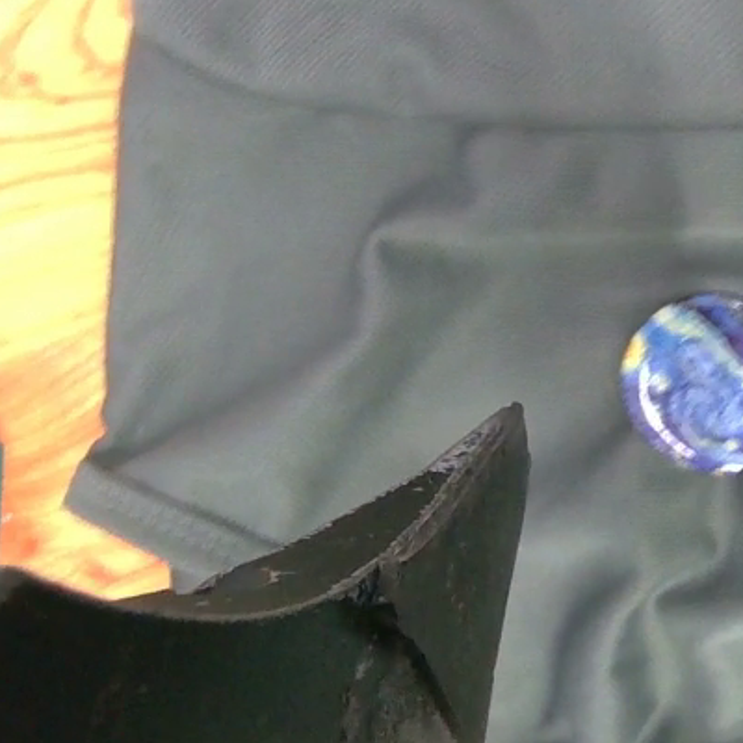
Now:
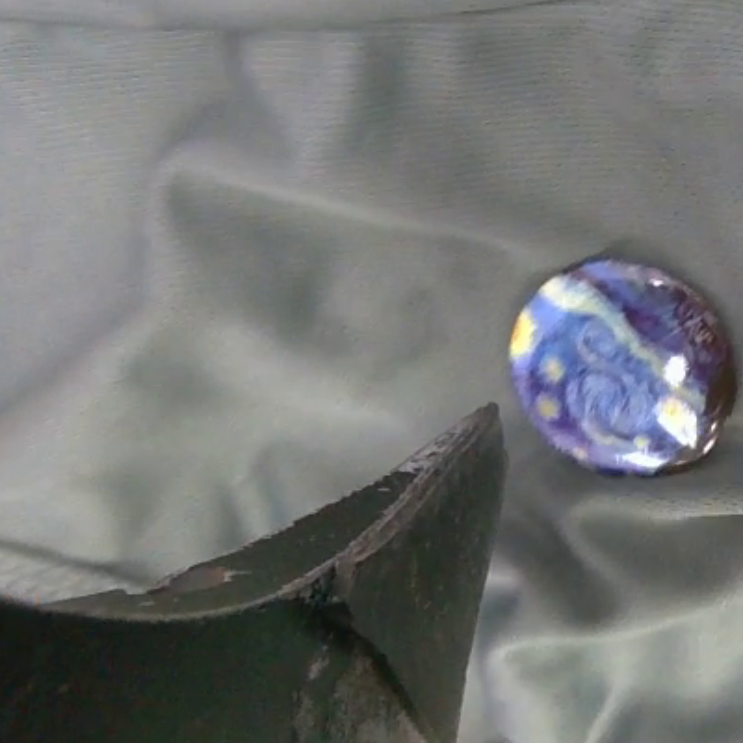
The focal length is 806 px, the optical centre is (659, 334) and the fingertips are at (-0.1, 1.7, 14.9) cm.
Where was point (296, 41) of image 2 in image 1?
[518, 138]
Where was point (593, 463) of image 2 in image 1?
[688, 462]
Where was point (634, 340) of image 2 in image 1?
[732, 360]
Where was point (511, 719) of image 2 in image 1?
[590, 714]
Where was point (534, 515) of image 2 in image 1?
[633, 509]
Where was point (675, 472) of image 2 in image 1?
out of view
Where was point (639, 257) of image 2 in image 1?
out of view
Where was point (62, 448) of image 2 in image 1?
[275, 441]
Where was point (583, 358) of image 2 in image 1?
[686, 374]
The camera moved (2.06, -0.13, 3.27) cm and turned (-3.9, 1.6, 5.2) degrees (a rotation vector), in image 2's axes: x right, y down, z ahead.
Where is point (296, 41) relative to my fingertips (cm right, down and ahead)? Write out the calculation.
In image 1: (518, 138)
Lens distortion: small
Corrected for the turn = (518, 138) rotated by (3.9, -1.6, -5.2) degrees = (472, 93)
Shift in x = 472 - 296 = 176 px
Pixels from centre = 472 - 659 = -187 px
Depth = (focal length * move right - pixels from centre * move ahead) / shift = (806 * 2.06 - (-187) * 3.27) / 176 = (1660.36 - (-611.49)) / 176 = 2271.85 / 176 = 12.9 cm
Right of the camera = (x - centre x) * depth / focal length = (296 - 659) * 12.9 / 806 = -5.8 cm
Down from the camera = (y - centre y) * depth / focal length = (41 - 334) * 12.9 / 806 = -4.7 cm
From the fingertips = (right, down, depth) - fingertips = (-5.8, -4.7, 12.9) - (-0.1, 1.7, 14.9) = (-5.7, -6.4, -2.0) cm
Between the fingers? no
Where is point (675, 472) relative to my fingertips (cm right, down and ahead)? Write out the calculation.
In image 1: out of view, so can't triangulate
Depth: about 15.7 cm
Right of the camera = (x - centre x) * depth / focal length = (675 - 659) * 15.7 / 806 = 0.3 cm
Down from the camera = (y - centre y) * depth / focal length = (472 - 334) * 15.7 / 806 = 2.7 cm
From the fingertips = (right, down, depth) - fingertips = (0.3, 2.7, 15.7) - (-0.1, 1.7, 14.9) = (0.4, 1.0, 0.8) cm
Between the fingers? maybe
